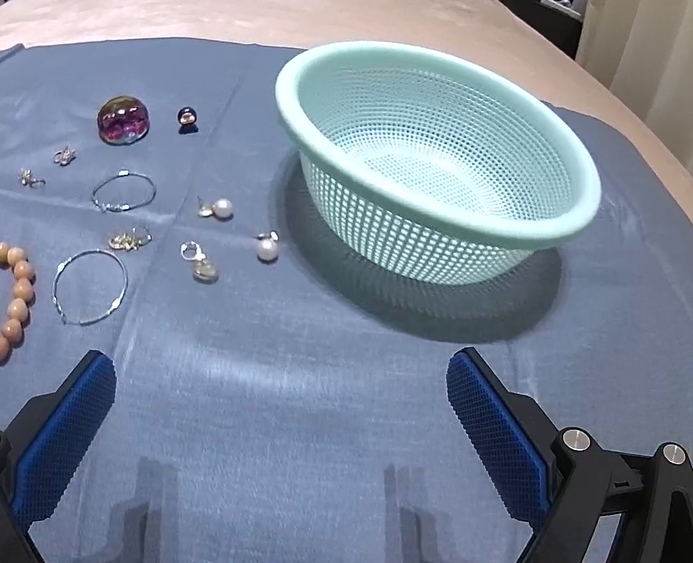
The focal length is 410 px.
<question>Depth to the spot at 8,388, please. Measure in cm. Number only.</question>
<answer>14.3</answer>
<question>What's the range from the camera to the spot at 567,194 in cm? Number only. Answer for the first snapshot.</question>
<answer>21.6</answer>
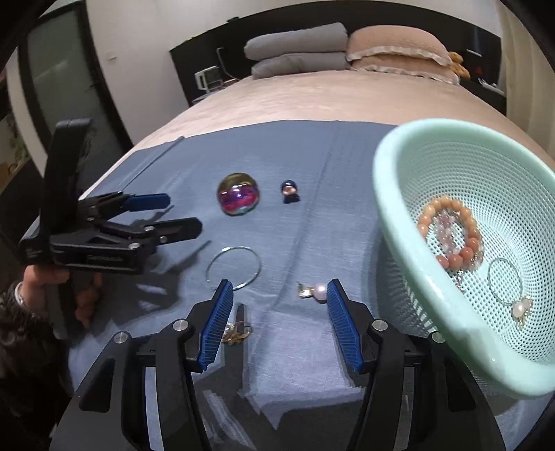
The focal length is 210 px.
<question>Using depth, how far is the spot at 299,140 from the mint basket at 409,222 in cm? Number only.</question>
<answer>22.7</answer>
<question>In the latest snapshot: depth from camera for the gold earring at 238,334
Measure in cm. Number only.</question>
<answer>11.3</answer>
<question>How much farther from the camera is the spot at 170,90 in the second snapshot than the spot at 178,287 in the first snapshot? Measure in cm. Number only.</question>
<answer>136.2</answer>
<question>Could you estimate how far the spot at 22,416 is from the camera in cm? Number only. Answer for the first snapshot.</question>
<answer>6.3</answer>
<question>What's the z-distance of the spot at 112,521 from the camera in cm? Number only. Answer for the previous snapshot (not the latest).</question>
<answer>13.1</answer>
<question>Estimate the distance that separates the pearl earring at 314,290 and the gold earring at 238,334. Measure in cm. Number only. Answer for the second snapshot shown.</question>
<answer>5.3</answer>
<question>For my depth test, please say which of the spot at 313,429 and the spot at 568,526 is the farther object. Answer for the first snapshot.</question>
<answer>spot at 313,429</answer>
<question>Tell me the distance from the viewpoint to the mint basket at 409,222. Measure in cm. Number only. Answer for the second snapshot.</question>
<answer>7.1</answer>
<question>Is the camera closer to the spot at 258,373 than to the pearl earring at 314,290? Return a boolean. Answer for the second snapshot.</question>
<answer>true</answer>
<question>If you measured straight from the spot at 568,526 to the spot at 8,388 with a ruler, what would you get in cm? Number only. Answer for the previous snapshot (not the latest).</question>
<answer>21.5</answer>
